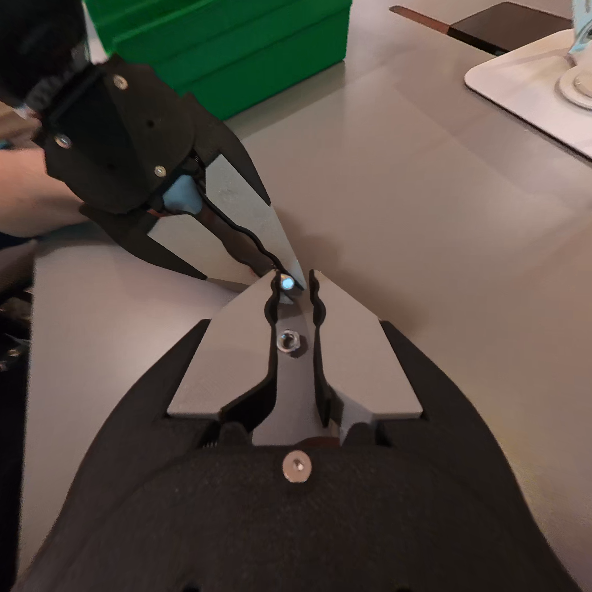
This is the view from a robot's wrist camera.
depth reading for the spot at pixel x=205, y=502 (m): 0.045
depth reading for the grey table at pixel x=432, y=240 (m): 0.203
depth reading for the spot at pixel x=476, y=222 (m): 0.204
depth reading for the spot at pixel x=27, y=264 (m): 0.360
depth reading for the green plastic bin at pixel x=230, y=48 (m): 0.269
